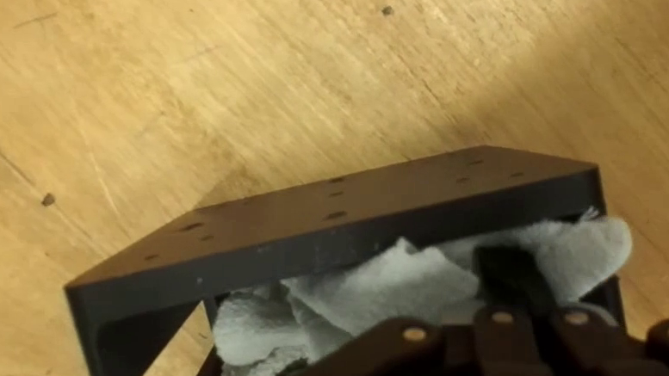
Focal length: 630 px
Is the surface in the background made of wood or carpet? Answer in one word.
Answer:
Wood
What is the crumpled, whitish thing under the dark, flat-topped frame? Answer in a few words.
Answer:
A crumpled white cloth
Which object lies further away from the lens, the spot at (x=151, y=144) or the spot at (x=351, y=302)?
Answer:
The spot at (x=151, y=144) is farther.
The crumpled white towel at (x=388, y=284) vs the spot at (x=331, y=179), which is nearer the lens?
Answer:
The crumpled white towel at (x=388, y=284) is closer to the camera.
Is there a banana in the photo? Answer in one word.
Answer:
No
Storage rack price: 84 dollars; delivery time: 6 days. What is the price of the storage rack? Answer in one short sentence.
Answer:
The storage rack costs 84 dollars.
